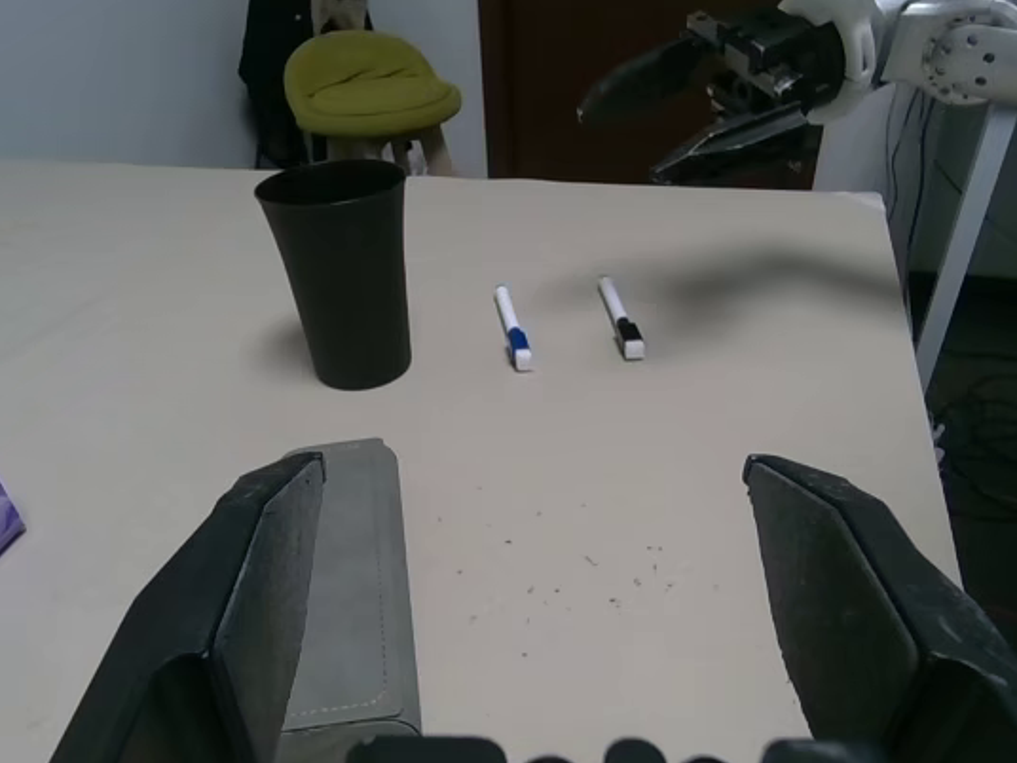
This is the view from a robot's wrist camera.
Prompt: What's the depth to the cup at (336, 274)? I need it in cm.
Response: 38.9cm

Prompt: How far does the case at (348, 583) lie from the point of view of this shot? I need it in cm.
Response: 27.9cm

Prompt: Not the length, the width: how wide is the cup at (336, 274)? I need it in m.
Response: 0.064m

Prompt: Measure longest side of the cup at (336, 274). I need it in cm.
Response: 13.1cm

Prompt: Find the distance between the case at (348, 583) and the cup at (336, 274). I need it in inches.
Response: 7.1in

